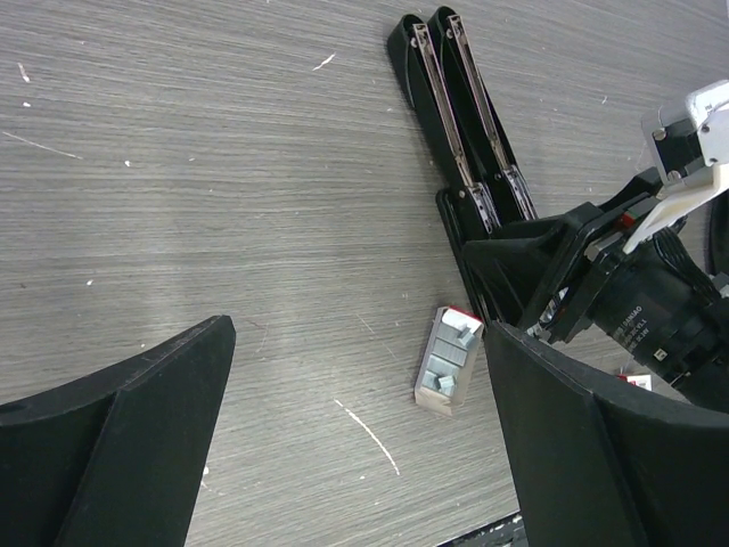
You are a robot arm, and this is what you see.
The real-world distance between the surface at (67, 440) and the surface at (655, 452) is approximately 0.086 metres.
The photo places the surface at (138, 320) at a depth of 0.258 metres.
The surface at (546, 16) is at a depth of 0.459 metres.
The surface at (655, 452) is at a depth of 0.063 metres.
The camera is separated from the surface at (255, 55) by 0.305 metres.
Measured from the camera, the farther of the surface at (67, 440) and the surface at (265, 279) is the surface at (265, 279).
